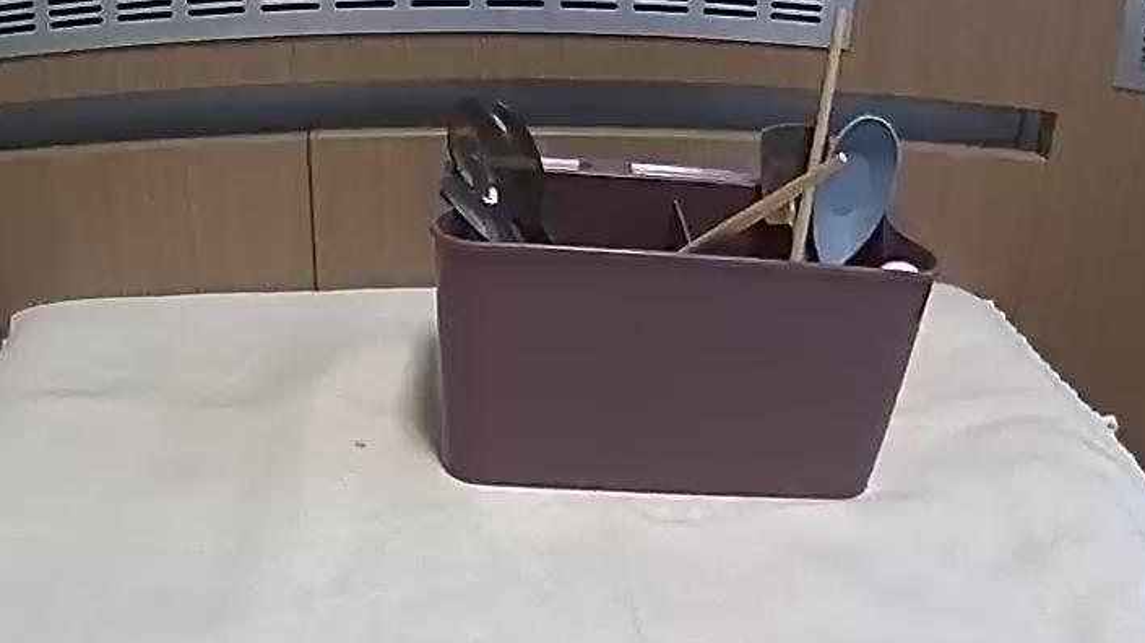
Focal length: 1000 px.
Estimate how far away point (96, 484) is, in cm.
38.6
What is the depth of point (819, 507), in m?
0.381
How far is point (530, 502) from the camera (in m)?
0.382
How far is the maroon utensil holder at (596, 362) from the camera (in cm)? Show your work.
True size ≈ 17.8 cm
Edge pixels: (437, 319), (913, 343)
Apparent size = √((913 − 437)² + (343 − 319)²) = 477 px
Distance = focal length × true size / apparent size = 1000 × 17.8 / 477 = 37.3 cm
